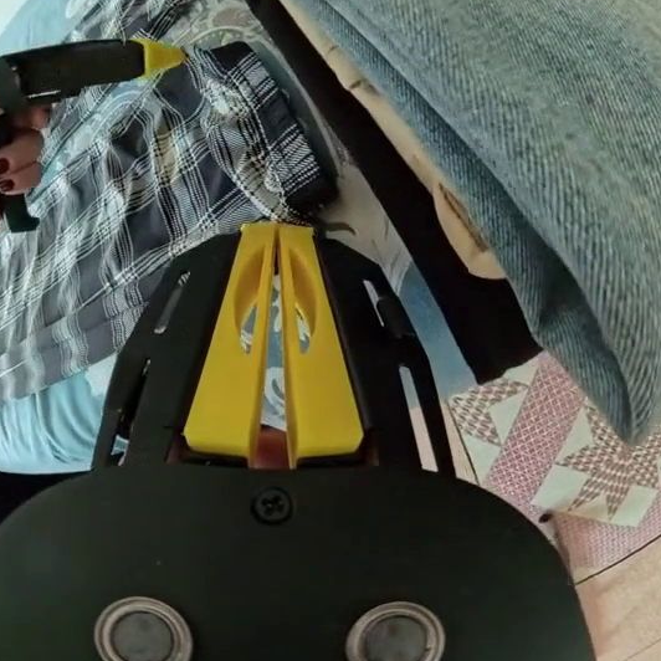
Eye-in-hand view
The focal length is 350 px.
The camera sees the surface at (3, 347) at a depth of 31 centimeters.
The range from the camera to the surface at (316, 285) is 9 centimeters.
Of the surface at (62, 311) and the surface at (343, 439), the more distant from the viewpoint is the surface at (62, 311).
The surface at (472, 452) and the surface at (6, 392) sit about 81 centimeters from each other.
Measured in 3D, the distance from the surface at (3, 347) to the surface at (316, 285) is 45 centimeters.
Of the surface at (6, 392) and the surface at (472, 452), the one farther from the camera is the surface at (472, 452).
The direct distance between the surface at (512, 307) and the surface at (343, 439) works out to 7 centimeters.
